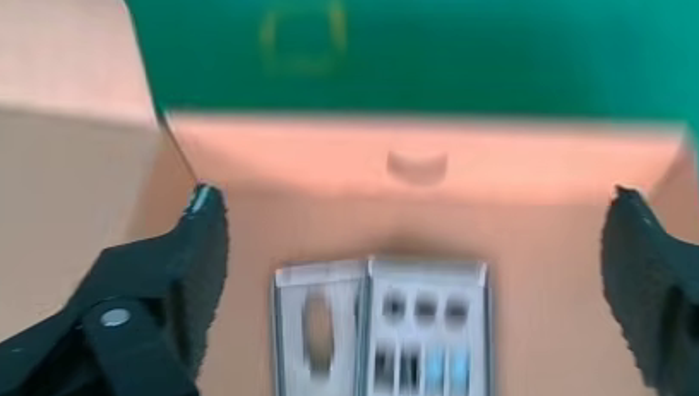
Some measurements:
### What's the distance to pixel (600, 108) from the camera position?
0.304m

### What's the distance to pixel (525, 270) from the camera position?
0.278m

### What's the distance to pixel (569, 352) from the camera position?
0.264m

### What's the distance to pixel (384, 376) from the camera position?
0.261m

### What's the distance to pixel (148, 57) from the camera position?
0.331m

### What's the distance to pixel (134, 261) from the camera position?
0.131m

